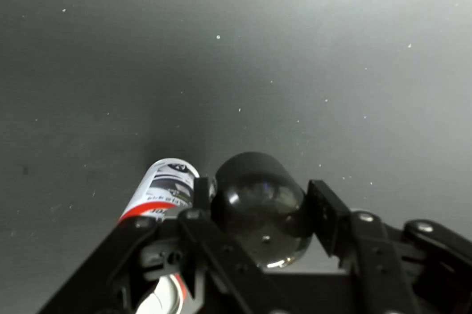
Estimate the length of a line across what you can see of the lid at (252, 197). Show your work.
Real size: about 6.1 cm
Edges: (222, 165), (303, 254)
Size in the image = sqrt((303 - 222)^2 + (254 - 165)^2) = 120 px
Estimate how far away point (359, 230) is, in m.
0.11
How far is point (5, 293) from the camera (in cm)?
36.5
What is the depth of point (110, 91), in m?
0.27
